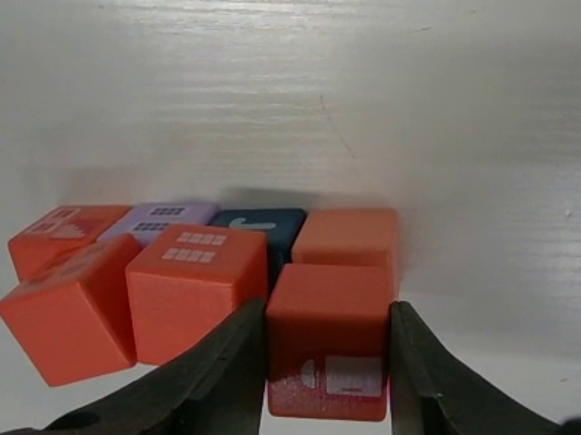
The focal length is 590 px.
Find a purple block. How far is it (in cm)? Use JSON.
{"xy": [148, 219], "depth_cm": 19.1}
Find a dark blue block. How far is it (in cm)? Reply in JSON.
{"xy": [282, 226], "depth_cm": 18.4}
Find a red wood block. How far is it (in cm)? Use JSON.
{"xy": [328, 310], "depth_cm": 13.6}
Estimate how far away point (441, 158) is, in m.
0.185
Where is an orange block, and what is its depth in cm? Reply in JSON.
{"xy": [68, 316], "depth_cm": 15.4}
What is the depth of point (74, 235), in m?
0.184
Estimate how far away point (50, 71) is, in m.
0.188
